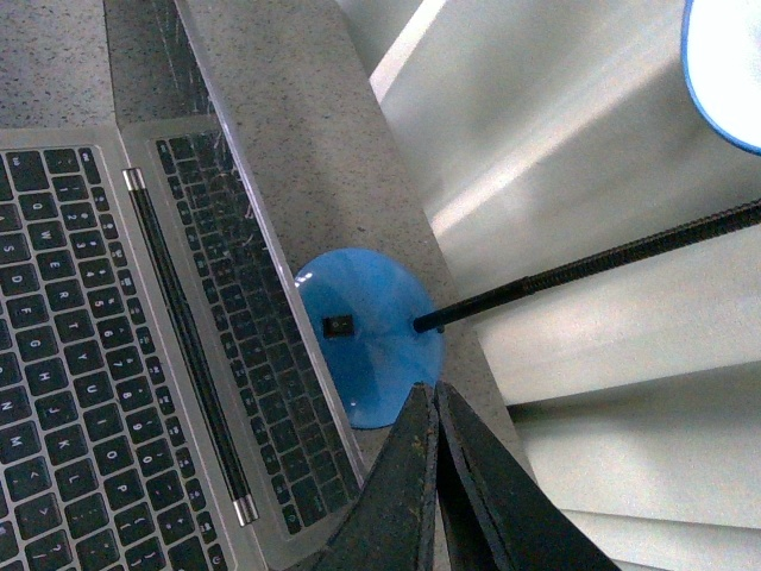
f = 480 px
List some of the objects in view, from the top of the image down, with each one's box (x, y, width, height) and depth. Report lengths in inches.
- silver laptop: [0, 0, 364, 571], 11.0 in
- blue desk lamp: [296, 0, 465, 428], 13.8 in

